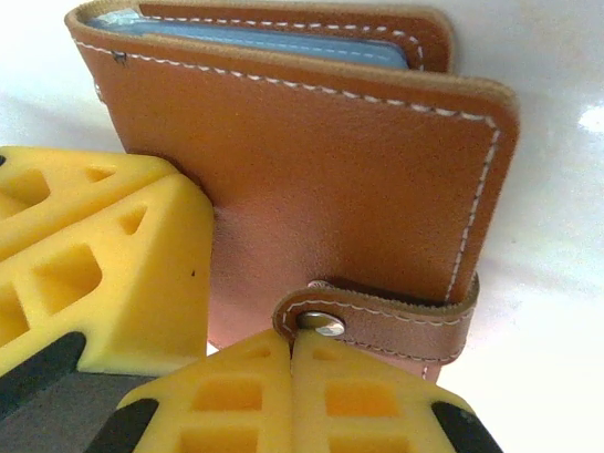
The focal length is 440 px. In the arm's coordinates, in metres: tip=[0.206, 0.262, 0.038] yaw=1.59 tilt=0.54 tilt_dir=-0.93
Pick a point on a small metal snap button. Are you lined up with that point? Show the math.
Small metal snap button: pixel (319, 319)
Going straight down, the gripper lands at: (339, 261)
Error right in the image ≈ 0.004 m
Error up in the image ≈ 0.011 m (measured parallel to the ground, though from here the point appears below the landing spot)
Image right, in the arm's axes = (cos(yaw), sin(yaw)) = (cos(1.59), sin(1.59)) = (-0.019, 1.000)
Image up, in the arm's axes = (-sin(yaw), cos(yaw)) = (-1.000, -0.019)
Move = error right * image right + error up * image up = 0.004 * (-0.019, 1.000) + 0.011 * (-1.000, -0.019) = (-0.011, 0.004) m
Target = tip + move = (0.206, 0.262) + (-0.011, 0.004) = (0.195, 0.266) m
Distance to move = sqrt((-0.011)^2 + 0.004^2) = 0.012 m
Lined up (within 0.02 m)? 0.012 < 0.02, so yes
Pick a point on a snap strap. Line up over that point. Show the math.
Snap strap: pixel (388, 317)
Going straight down, the gripper lands at: (339, 261)
Error right in the image ≈ 0.017 m
Error up in the image ≈ 0.018 m (measured parallel to the ground, though from here the point appears below the landing spot)
Image right, in the arm's axes = (cos(yaw), sin(yaw)) = (cos(1.59), sin(1.59)) = (-0.019, 1.000)
Image up, in the arm's axes = (-sin(yaw), cos(yaw)) = (-1.000, -0.019)
Move = error right * image right + error up * image up = 0.017 * (-0.019, 1.000) + 0.018 * (-1.000, -0.019) = (-0.018, 0.017) m
Target = tip + move = (0.206, 0.262) + (-0.018, 0.017) = (0.188, 0.279) m
Distance to move = sqrt((-0.018)^2 + 0.017^2) = 0.025 m
Lined up to begin with (within 0.02 m)? 0.025 >= 0.02, so no
